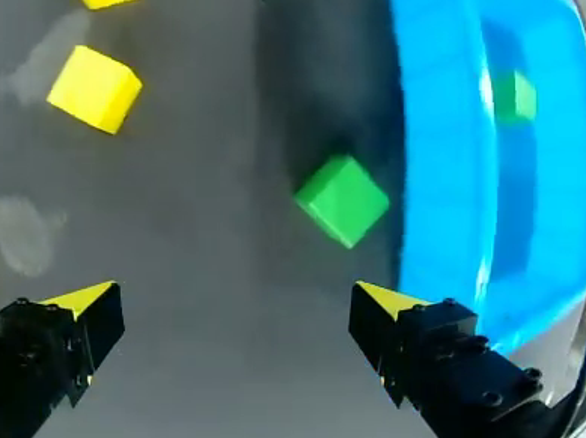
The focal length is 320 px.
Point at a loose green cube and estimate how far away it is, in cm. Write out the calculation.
Position in the image: (342, 199)
Opposite edges: (318, 225), (369, 175)
Span in pixels = sqrt((369 - 318)**2 + (225 - 175)**2) = 71 px
Physical span ~ 3.2 cm
Depth = focal length * physical span / span in pixels = 320 * 3.2 / 71 = 14.4 cm
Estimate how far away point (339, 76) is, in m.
0.163
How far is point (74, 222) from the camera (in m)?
0.149
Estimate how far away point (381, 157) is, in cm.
16.7
